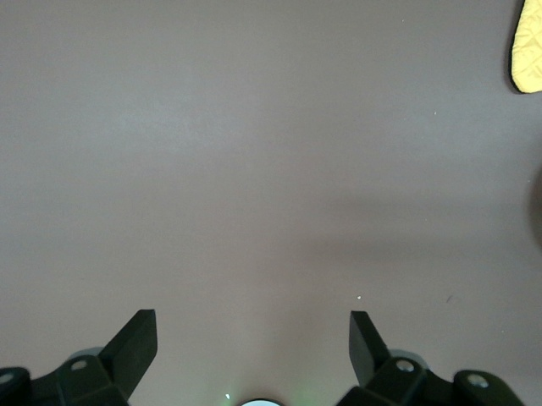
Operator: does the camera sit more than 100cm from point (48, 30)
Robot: no
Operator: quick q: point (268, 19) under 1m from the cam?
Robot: yes
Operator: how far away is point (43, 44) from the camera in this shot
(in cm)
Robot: 61.2cm
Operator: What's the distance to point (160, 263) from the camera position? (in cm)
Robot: 67.7cm
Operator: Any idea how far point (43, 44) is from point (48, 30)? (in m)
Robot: 0.028m
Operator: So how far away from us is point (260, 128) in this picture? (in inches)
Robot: 24.8in
